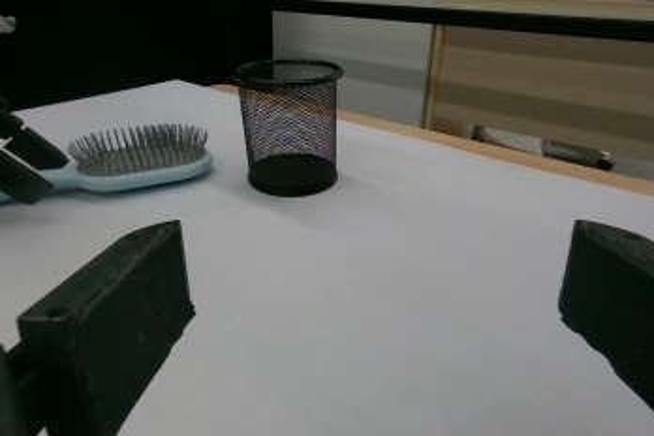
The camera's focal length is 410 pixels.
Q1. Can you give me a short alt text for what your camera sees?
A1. A hairbrush and a black mesh pen holder on a white tabletop, seen between dark gripper fingers.

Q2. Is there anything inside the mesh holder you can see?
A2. No, the mesh holder looks empty.

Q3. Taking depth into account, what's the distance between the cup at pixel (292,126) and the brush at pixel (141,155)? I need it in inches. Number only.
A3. 5.8

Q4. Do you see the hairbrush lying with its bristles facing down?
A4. No, its bristles face up.

